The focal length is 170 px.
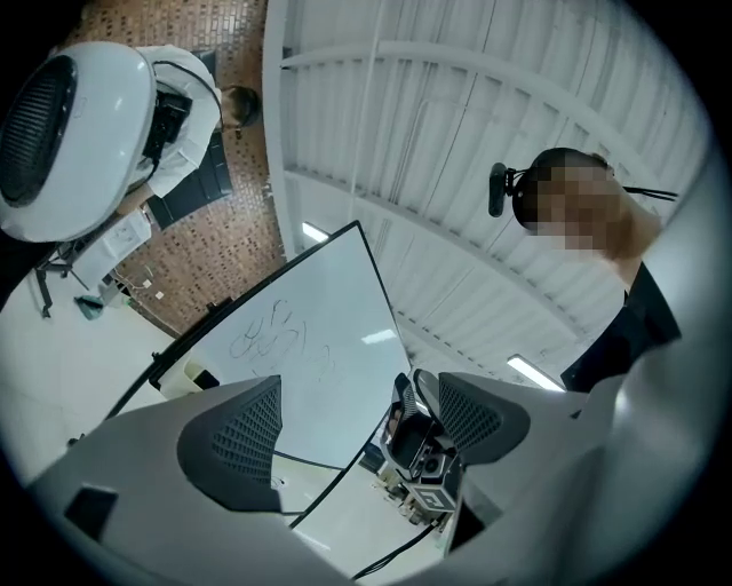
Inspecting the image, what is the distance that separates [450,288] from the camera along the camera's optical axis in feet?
6.788

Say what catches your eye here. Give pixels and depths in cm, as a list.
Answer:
- board [310, 354]: 59.8 cm

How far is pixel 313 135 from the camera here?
1.713 metres

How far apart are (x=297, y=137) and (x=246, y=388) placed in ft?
9.563

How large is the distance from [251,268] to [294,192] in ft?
4.847

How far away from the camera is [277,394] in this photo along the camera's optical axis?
8.2 cm

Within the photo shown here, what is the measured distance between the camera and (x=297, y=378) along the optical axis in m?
0.561

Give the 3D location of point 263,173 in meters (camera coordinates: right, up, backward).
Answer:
(-1.346, 1.588, -1.889)

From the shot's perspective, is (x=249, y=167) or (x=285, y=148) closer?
(x=249, y=167)

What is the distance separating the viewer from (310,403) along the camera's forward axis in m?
0.603

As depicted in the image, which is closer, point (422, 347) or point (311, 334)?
point (311, 334)

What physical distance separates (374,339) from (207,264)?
99.54 inches

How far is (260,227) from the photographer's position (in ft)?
7.873

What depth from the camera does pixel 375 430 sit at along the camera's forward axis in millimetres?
1014

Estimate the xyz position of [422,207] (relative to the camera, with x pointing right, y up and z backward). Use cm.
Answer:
(62.3, 85.9, -164.3)

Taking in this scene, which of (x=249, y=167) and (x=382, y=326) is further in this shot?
(x=249, y=167)

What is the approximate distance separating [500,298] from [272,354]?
7.357 feet

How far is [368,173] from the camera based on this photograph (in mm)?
1715
